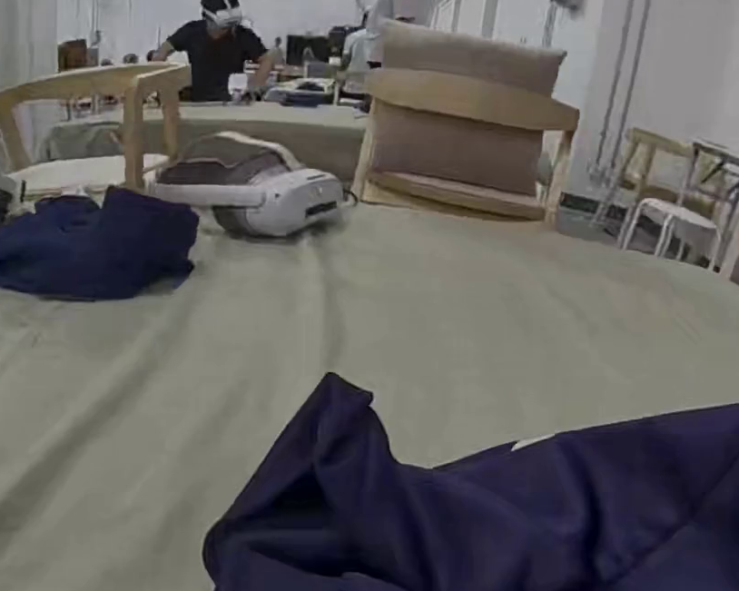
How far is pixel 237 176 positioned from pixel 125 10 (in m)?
8.163

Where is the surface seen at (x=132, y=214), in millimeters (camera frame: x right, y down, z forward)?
(-239, -93, 498)

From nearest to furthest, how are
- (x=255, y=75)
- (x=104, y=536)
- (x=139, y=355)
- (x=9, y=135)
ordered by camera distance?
(x=104, y=536) → (x=139, y=355) → (x=9, y=135) → (x=255, y=75)

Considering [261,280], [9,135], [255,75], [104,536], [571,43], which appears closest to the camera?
[104,536]

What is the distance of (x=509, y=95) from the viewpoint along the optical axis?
3.600 ft

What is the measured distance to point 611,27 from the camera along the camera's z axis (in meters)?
3.050

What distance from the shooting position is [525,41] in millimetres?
4484

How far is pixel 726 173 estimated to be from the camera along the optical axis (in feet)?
7.563

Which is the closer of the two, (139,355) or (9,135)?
(139,355)

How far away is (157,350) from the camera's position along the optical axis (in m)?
0.389

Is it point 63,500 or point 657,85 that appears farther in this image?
point 657,85

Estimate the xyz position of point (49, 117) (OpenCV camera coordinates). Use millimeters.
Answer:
(-2106, -1347, 3032)

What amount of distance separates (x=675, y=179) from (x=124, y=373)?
3.077 m

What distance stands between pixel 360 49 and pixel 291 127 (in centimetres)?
295.7

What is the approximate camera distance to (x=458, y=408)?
36.4 cm

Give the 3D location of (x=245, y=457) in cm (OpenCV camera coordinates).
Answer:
(-7.4, 9.4, 29.1)

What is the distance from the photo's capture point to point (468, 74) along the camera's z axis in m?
1.109

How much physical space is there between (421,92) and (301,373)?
946mm

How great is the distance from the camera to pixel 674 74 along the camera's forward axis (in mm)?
3036

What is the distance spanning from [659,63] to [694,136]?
1.882 ft

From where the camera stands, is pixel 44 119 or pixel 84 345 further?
pixel 44 119

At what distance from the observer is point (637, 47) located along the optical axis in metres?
3.063

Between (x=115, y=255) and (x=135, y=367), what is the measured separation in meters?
0.165
